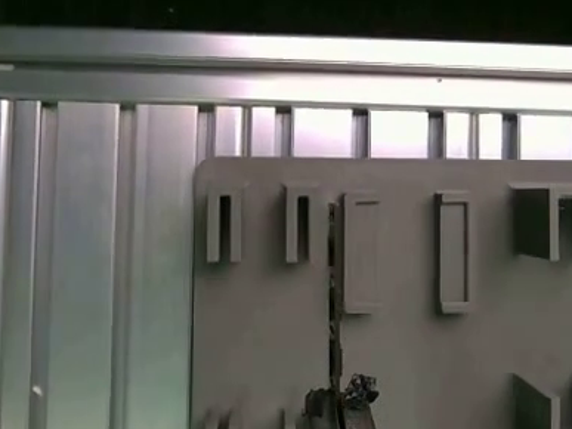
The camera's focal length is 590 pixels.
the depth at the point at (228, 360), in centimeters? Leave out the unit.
29.5
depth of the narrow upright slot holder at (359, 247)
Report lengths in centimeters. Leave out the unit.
28.5
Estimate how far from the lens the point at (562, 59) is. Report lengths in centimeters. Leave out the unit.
29.7
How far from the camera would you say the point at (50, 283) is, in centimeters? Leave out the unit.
29.6
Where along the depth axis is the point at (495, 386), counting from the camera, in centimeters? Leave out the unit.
29.8
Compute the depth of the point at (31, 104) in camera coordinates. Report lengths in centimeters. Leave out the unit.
29.2
